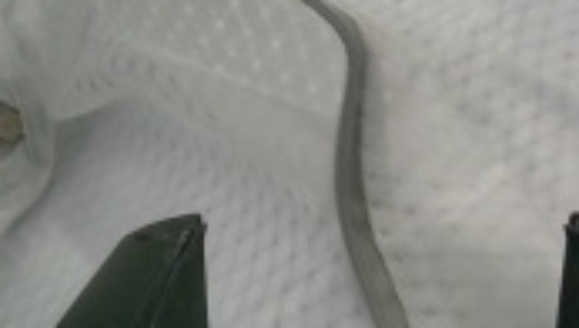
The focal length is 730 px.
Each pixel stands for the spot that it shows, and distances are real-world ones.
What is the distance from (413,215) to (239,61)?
0.066m

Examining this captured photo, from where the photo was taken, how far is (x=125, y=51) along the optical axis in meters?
0.209

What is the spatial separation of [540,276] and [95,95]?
0.131 meters

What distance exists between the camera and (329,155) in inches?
7.09

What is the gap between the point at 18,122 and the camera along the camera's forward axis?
0.678 feet

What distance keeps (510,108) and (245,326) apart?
81mm

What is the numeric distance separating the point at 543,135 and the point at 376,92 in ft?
0.144

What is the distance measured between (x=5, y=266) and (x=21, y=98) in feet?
0.153

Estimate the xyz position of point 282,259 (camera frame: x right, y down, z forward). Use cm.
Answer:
(-0.1, 2.3, 17.4)

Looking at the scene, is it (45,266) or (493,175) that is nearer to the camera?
(493,175)

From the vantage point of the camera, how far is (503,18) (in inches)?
7.28

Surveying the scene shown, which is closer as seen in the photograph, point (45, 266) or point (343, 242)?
point (343, 242)

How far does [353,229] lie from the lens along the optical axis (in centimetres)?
17.0

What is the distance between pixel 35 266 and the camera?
204 mm

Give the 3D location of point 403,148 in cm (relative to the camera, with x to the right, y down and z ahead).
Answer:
(2.8, -0.3, 17.6)

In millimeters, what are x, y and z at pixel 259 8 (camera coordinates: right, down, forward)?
(-8, -42, 204)

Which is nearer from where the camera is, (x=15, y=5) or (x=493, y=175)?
(x=493, y=175)

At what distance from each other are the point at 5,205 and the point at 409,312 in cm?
12.1

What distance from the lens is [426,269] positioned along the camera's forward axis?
0.521 feet

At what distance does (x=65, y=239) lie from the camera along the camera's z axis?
0.670 feet

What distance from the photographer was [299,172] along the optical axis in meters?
0.181
